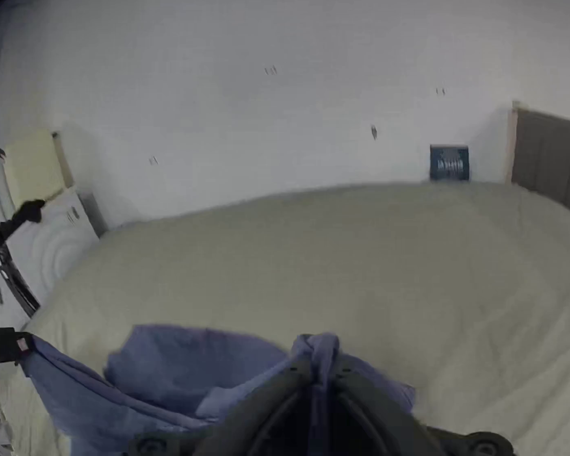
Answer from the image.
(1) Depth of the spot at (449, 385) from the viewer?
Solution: 7 inches
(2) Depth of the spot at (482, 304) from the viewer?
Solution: 10 inches
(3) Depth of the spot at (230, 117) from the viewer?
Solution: 33 inches
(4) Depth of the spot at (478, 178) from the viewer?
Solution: 28 inches
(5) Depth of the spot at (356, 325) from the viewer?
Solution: 11 inches
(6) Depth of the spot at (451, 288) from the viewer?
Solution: 11 inches
